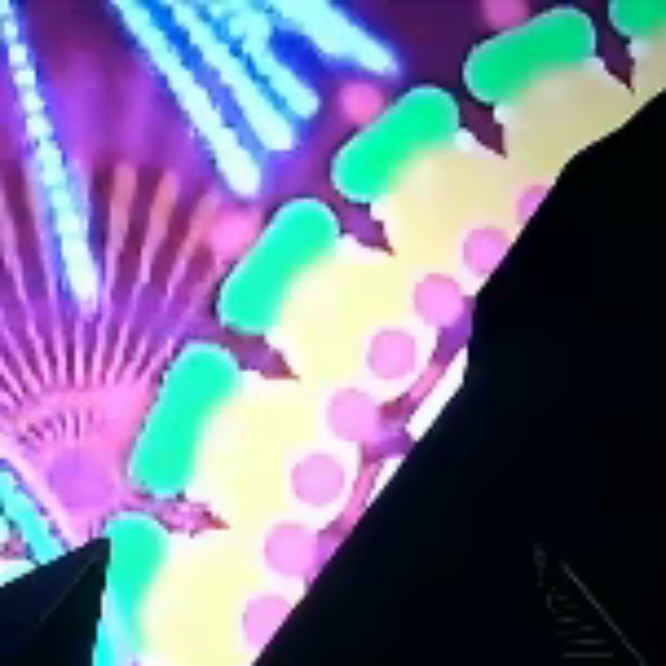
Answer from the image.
Question: Checking: how far is the spot at (183, 434) from the spot at (165, 500) (cm)? No need to be exact.
Answer: I get 2 cm.

Question: distance the spot at (134, 452) and the spot at (271, 41)
Measure in cm. No need to be exact.
Answer: 14 cm

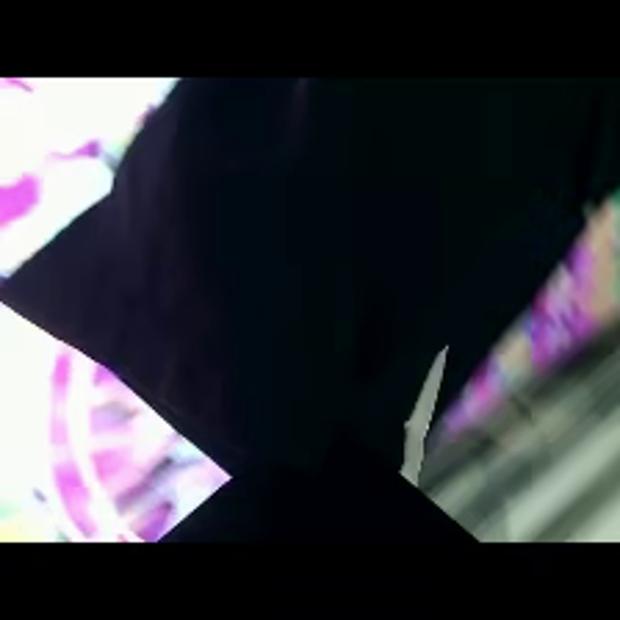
Question: Checking: how far is the spot at (87, 510) from the spot at (618, 477) (cm)? No need to be exact.
Answer: I get 41 cm.

Question: distance the spot at (92, 507) and the spot at (532, 505)
Measure in cm. No need to be exact.
Answer: 32 cm

